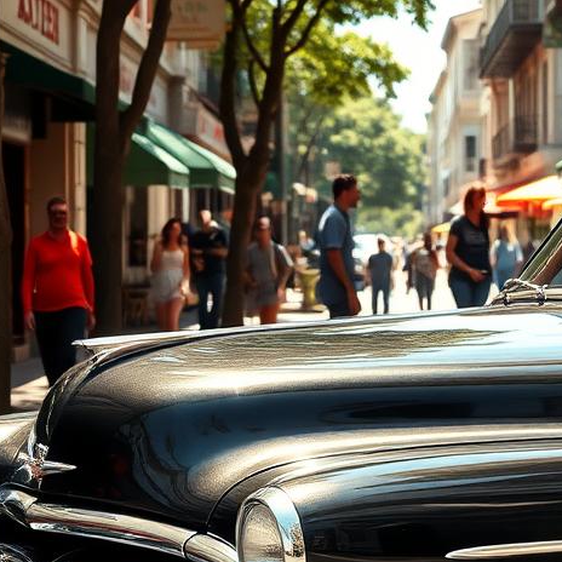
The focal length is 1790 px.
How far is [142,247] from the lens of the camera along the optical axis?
3224 centimetres

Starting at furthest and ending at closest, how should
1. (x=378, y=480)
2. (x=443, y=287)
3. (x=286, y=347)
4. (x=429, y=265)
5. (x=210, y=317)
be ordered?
(x=443, y=287), (x=429, y=265), (x=210, y=317), (x=286, y=347), (x=378, y=480)

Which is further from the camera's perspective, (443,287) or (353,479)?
(443,287)

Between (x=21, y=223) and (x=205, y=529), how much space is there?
18551 millimetres

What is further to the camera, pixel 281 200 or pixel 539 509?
pixel 281 200

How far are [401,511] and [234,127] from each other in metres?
20.8

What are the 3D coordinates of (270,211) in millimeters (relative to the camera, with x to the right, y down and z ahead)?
(-317, -2151, 55424)

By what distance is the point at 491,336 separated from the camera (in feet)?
15.6

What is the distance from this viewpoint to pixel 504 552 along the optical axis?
12.3 feet

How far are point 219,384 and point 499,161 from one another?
2514 inches

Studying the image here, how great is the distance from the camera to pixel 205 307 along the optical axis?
23.1 m

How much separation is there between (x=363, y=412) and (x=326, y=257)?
10.2 meters

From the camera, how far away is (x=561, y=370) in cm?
438

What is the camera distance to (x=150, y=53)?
52.6ft

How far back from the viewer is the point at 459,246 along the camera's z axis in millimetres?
14806

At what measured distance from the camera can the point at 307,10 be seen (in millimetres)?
29924

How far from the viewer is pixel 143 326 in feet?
91.1

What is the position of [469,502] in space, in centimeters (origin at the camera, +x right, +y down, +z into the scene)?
(40, 47, 378)

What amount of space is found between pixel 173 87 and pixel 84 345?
32.1 m

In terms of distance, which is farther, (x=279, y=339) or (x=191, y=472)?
(x=279, y=339)

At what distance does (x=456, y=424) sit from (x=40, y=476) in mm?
1063

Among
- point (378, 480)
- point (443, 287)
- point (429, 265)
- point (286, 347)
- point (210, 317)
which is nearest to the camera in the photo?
point (378, 480)

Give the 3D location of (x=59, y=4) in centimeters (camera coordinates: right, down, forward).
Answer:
(-271, -339, 2207)
